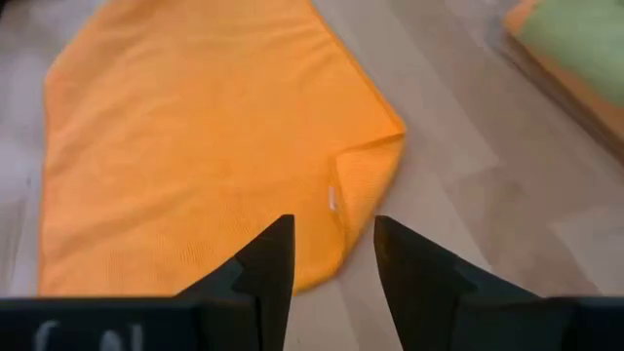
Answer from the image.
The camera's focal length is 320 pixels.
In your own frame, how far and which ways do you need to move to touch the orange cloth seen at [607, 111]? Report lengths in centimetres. 19 cm right, 2 cm up and 12 cm forward, relative to the hand.
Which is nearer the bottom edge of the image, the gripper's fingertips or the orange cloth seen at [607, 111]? The gripper's fingertips are closer to the bottom edge than the orange cloth seen at [607, 111].
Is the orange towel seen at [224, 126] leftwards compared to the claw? Yes.
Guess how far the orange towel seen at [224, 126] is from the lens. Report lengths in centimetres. Around 28 cm.
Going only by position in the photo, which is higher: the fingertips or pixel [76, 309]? The fingertips are higher in the photo.
